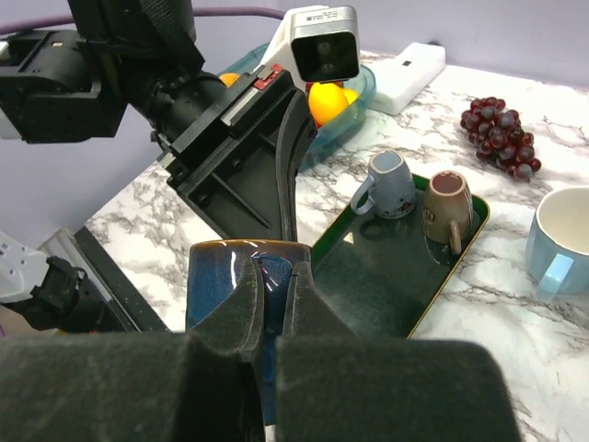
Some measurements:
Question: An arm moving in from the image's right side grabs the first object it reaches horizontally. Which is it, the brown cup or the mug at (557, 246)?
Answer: the mug

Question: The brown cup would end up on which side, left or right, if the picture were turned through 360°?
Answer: right

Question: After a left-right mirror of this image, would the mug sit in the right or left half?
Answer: left

